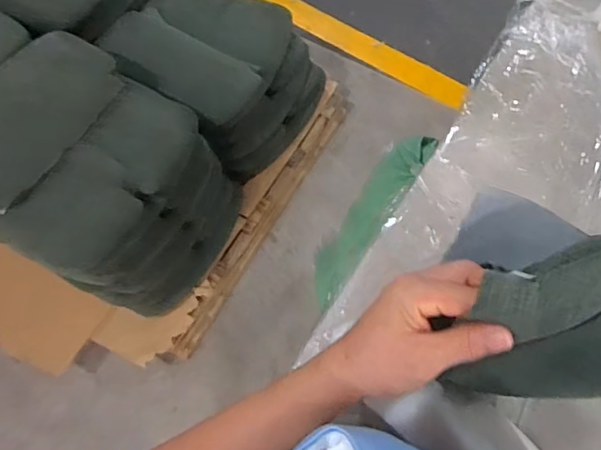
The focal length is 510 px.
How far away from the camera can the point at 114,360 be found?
4.983 ft

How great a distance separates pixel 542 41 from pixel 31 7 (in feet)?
3.940

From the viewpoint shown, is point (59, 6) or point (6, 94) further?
point (59, 6)

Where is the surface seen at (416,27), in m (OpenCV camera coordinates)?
(0.473, -0.806, 1.995)

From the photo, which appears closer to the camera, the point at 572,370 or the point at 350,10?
the point at 572,370

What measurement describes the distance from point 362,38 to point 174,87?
876 mm

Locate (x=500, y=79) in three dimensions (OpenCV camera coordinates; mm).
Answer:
(364, -266, 876)

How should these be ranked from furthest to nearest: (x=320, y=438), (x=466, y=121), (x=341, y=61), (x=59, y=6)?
(x=341, y=61) → (x=59, y=6) → (x=466, y=121) → (x=320, y=438)

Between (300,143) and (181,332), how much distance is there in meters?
0.680

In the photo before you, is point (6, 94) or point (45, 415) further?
point (45, 415)

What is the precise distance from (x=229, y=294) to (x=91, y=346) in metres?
0.383

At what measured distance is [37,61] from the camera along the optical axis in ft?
4.009

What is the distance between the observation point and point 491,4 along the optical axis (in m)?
1.861

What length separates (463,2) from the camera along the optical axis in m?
1.913

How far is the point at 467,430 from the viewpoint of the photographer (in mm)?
495

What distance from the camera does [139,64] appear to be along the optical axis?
4.238 feet

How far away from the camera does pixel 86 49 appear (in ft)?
4.048

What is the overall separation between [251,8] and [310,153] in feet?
1.617

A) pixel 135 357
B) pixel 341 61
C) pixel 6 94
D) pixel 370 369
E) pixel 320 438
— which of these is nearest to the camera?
pixel 320 438

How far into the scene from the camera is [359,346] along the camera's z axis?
0.367 metres

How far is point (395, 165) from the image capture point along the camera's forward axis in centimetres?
100.4

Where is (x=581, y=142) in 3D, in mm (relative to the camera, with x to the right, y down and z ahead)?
(481, -141, 807)

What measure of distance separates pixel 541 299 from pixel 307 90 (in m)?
1.354
